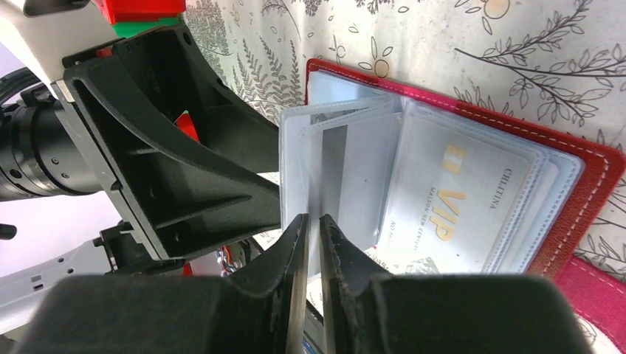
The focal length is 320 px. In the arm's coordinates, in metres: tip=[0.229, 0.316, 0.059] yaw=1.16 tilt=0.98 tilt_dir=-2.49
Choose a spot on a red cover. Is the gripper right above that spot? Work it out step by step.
Red cover: at (605, 162)
Where the gripper would land: (357, 201)
Error right in the picture ≈ 0.083 m
Error up in the picture ≈ 0.043 m
Picture right, in the arm's axes = (cos(yaw), sin(yaw)) = (cos(1.16), sin(1.16)) = (0.399, 0.917)
Picture up, in the arm's axes = (-sin(yaw), cos(yaw)) = (-0.917, 0.399)
Move = error right · picture right + error up · picture up = 0.083 · (0.399, 0.917) + 0.043 · (-0.917, 0.399) = (-0.006, 0.093) m
Goal = tip + move = (0.229, 0.316) + (-0.006, 0.093) = (0.223, 0.409) m
Length of the move = √((-0.006)² + 0.093²) = 0.093 m
Lined up (within 0.02 m)? 0.093 ≥ 0.02, so no
